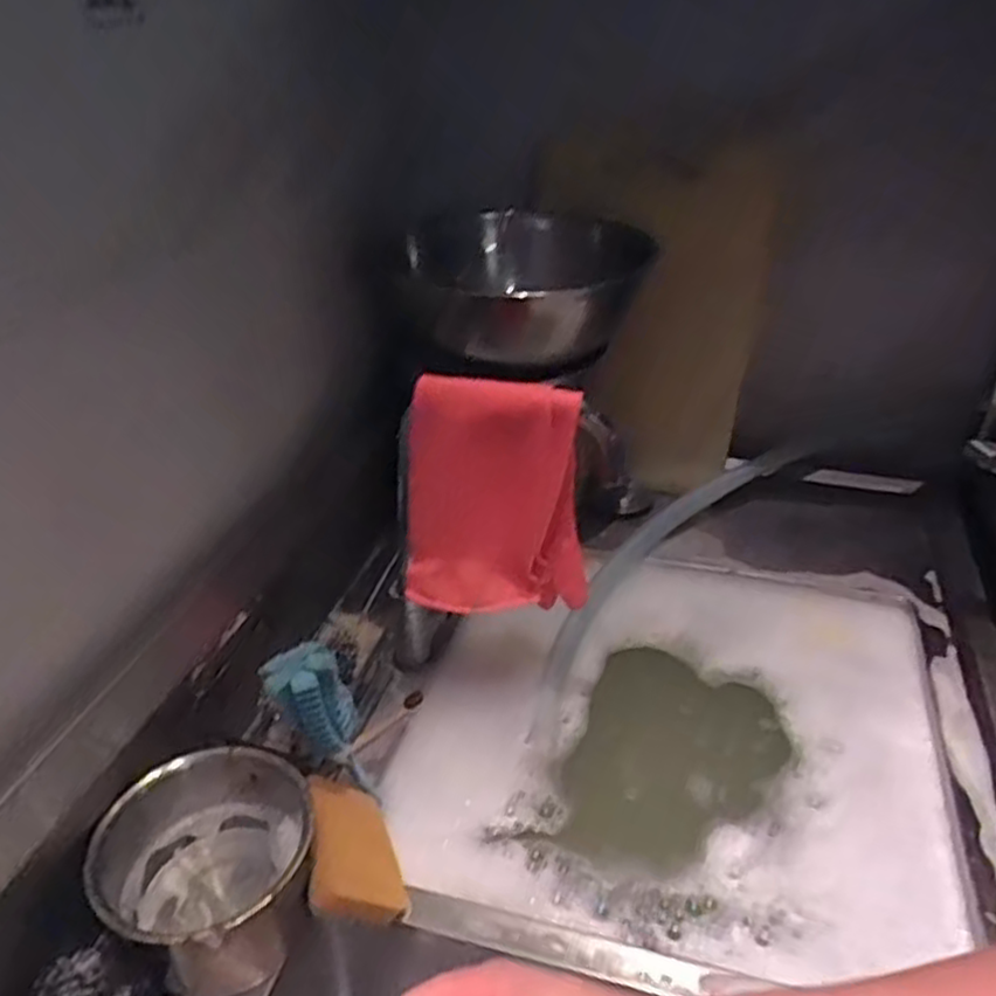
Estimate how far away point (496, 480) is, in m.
0.712
